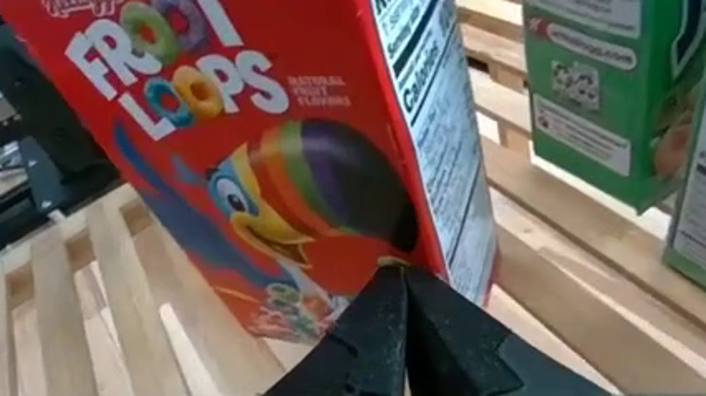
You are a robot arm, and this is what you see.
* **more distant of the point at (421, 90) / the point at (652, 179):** The point at (652, 179)
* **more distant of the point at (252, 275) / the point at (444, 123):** The point at (252, 275)
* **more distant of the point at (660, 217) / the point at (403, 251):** The point at (660, 217)
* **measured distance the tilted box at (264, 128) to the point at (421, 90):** 0.03m
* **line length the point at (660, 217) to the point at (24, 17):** 0.17m
